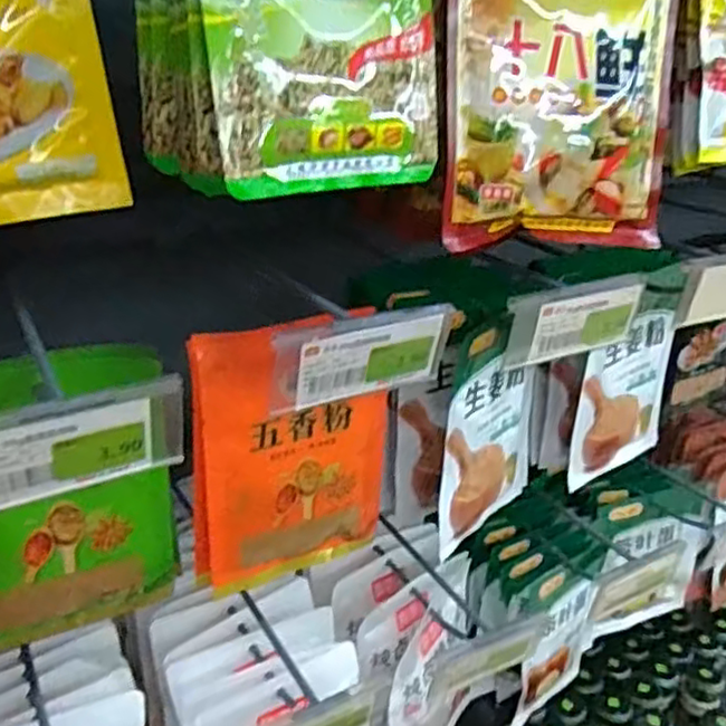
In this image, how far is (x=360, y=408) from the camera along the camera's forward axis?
1.535ft

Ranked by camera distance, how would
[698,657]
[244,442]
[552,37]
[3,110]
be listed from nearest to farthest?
[3,110] → [552,37] → [244,442] → [698,657]

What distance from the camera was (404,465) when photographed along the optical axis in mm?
543

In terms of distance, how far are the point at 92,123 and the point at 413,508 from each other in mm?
349

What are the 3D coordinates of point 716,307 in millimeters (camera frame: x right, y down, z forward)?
(239, -37, 496)

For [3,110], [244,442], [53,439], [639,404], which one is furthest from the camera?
[639,404]

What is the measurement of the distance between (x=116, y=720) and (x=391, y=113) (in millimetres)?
430

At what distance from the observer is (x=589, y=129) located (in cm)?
40.8

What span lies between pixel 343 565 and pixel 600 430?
248 millimetres

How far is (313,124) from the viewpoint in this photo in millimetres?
330

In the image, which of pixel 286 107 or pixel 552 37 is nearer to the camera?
pixel 286 107

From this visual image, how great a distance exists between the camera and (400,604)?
0.607 meters

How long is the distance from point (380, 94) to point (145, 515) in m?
0.271

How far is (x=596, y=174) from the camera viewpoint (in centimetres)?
42.0

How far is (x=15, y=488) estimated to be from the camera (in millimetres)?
306

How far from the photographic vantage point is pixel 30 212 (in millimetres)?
361

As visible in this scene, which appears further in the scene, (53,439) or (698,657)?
(698,657)

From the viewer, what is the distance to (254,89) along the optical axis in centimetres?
31.3

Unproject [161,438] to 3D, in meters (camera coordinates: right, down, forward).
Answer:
(-0.092, 0.035, 0.336)

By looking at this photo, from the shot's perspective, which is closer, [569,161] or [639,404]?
[569,161]

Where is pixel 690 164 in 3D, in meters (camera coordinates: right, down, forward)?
(0.202, -0.122, 0.452)

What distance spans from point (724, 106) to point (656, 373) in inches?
9.82

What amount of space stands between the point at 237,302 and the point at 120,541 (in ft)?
0.937
